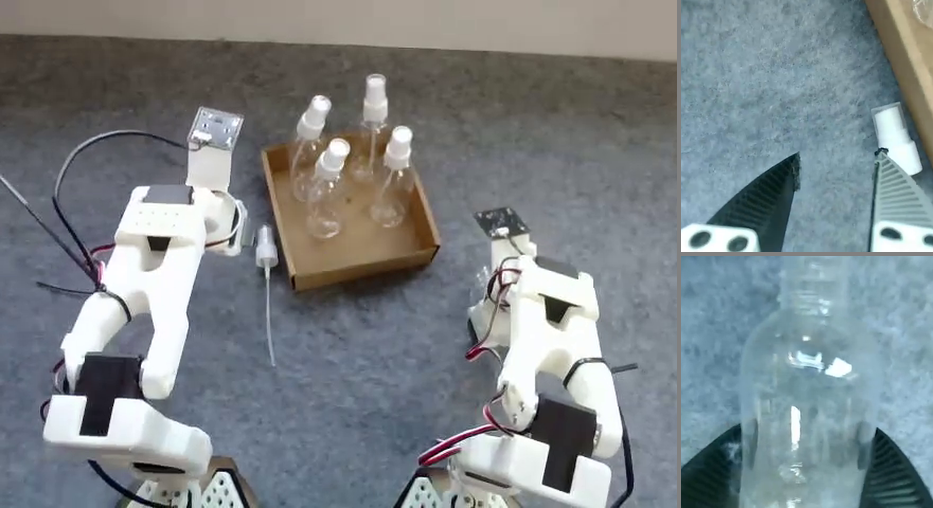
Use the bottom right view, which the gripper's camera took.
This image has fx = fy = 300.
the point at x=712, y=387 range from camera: 112 millimetres
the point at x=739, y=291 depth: 98 millimetres
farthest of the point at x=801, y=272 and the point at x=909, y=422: the point at x=909, y=422
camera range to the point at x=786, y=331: 96 millimetres
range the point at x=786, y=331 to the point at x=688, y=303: 35 millimetres
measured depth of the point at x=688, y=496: 83 millimetres
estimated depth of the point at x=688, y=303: 99 millimetres
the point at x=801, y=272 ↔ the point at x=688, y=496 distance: 76 millimetres
